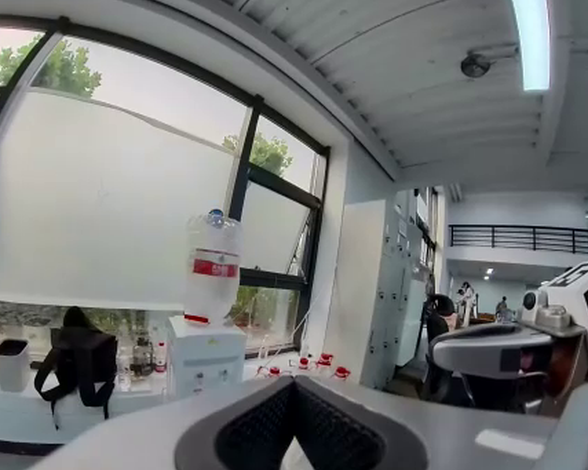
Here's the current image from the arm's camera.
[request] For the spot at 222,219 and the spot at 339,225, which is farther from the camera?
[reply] The spot at 339,225 is farther.
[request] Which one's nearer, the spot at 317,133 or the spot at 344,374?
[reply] The closer one is the spot at 344,374.
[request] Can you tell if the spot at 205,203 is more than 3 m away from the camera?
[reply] No
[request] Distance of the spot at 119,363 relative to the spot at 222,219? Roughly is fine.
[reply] approx 0.9 m
